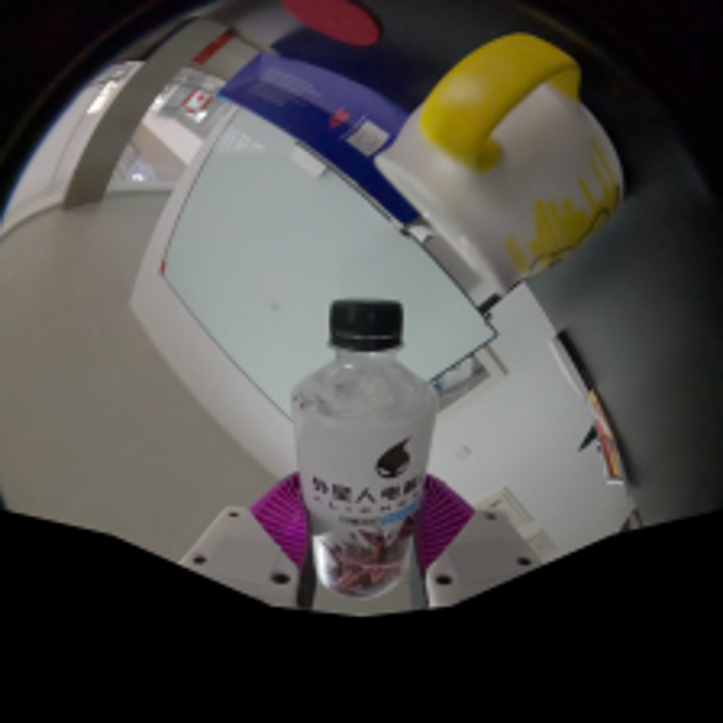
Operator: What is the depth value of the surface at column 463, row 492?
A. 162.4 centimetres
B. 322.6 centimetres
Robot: A
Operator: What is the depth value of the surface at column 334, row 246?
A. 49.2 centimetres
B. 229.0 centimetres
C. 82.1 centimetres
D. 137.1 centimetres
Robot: C
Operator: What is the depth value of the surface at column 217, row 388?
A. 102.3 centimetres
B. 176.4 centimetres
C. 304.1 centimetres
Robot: B
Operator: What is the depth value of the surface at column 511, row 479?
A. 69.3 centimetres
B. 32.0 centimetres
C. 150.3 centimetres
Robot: C
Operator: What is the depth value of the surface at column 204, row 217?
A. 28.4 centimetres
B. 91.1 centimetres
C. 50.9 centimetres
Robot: B
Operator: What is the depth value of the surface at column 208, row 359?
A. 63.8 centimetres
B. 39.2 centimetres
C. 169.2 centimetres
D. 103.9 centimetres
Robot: C
